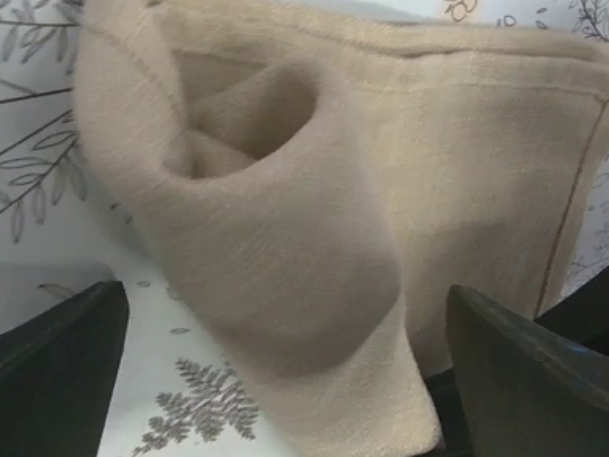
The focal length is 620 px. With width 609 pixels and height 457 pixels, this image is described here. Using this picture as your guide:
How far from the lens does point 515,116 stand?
193 millimetres

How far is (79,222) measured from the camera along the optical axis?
13.7 centimetres

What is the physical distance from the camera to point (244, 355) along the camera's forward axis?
0.501 ft

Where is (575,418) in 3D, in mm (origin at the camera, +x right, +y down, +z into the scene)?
(37, 26, 85)

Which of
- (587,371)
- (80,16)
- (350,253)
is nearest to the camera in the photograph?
(587,371)

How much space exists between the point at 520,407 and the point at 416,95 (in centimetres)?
9.2

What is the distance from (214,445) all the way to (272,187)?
0.108 m

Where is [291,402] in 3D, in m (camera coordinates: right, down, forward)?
(-0.004, 0.047, 0.166)

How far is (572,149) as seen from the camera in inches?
8.42

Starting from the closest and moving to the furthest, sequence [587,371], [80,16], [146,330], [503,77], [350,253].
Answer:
[587,371] → [80,16] → [350,253] → [146,330] → [503,77]

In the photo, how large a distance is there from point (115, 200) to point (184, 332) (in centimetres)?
4.5

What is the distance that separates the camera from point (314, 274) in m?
0.135

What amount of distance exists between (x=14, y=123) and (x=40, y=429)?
60 mm

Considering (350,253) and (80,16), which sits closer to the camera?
(80,16)

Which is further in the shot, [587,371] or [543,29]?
[543,29]

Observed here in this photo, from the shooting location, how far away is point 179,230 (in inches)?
4.72

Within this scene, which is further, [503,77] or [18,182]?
[503,77]

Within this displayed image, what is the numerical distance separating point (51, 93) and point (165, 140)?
0.025 meters

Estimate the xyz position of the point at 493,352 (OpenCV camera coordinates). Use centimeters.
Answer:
(3.6, 2.4, 11.8)

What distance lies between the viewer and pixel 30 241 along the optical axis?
0.133 meters

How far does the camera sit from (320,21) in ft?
0.467

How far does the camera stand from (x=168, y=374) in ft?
0.561

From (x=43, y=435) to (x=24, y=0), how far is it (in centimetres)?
7.8
